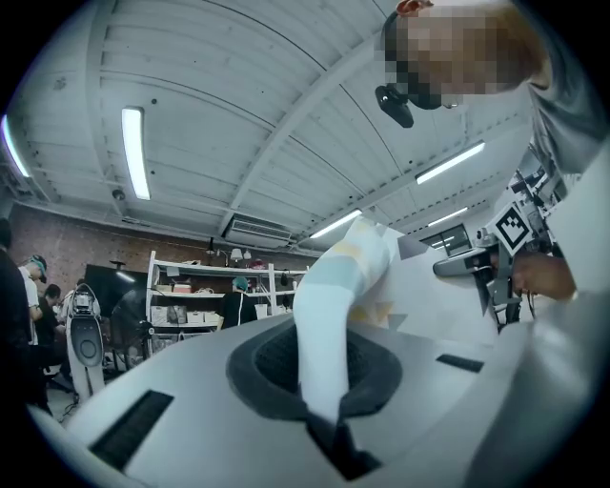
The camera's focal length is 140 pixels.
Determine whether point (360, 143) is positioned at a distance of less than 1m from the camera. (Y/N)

N.

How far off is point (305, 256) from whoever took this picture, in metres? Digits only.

4.410

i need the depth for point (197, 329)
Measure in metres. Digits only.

1.617

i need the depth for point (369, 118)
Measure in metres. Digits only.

1.208

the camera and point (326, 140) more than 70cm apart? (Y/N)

Y.

